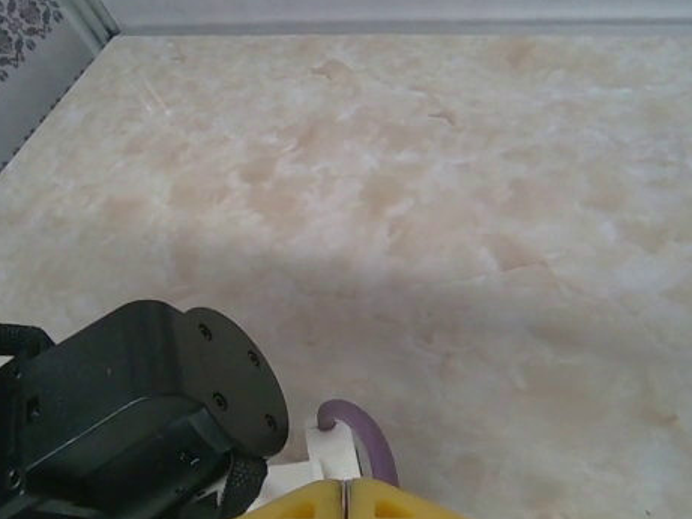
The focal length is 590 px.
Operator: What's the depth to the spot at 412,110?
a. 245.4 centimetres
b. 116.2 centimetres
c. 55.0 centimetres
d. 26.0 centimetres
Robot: c
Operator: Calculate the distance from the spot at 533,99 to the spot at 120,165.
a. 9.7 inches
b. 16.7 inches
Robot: b
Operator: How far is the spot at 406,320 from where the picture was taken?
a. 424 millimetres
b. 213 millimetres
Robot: a
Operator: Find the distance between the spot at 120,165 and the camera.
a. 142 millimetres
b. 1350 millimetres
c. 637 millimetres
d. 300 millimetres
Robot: c
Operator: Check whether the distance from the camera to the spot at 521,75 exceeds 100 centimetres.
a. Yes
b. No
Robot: b
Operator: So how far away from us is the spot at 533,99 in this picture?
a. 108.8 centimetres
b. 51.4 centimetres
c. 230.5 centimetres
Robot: b
